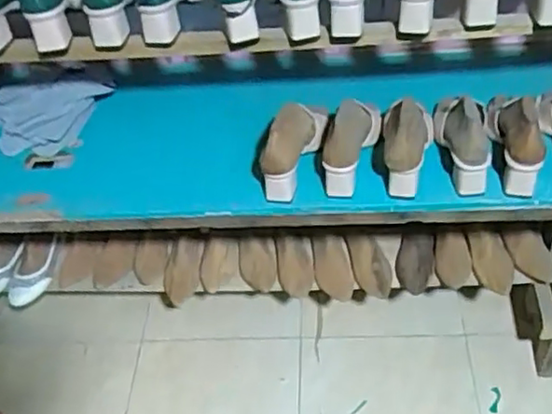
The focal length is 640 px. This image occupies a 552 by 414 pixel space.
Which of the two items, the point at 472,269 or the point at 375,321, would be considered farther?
the point at 375,321

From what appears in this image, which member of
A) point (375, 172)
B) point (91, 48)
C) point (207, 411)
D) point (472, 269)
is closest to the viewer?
point (91, 48)

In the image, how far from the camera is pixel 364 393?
5.033 feet

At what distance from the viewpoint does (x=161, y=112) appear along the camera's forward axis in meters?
1.36

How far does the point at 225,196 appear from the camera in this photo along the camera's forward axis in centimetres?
109.0

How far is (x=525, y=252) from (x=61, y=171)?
39.81 inches

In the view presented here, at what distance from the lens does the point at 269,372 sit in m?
1.59

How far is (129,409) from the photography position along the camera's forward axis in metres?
1.57

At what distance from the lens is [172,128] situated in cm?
130.9

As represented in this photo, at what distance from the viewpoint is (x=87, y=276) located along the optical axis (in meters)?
1.49

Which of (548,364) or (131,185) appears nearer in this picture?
(131,185)

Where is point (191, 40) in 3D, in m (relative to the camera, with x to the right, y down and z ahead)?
(-0.133, -0.264, 1.022)

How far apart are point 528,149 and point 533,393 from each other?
0.75 meters

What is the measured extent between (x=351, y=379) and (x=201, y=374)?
1.223 ft

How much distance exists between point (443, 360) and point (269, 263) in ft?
1.67

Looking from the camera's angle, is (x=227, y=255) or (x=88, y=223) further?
(x=227, y=255)

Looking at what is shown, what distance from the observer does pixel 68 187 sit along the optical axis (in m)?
1.19

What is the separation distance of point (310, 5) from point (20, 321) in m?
1.24

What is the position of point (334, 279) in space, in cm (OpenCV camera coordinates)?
(13.2, 16.4, 145.5)

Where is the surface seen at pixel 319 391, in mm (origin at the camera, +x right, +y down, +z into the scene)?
(104, 442, 1539)

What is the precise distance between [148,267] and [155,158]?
37.5 cm

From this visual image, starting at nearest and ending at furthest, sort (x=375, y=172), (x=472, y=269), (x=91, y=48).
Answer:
(x=91, y=48), (x=375, y=172), (x=472, y=269)

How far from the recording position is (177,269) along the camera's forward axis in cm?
146.0
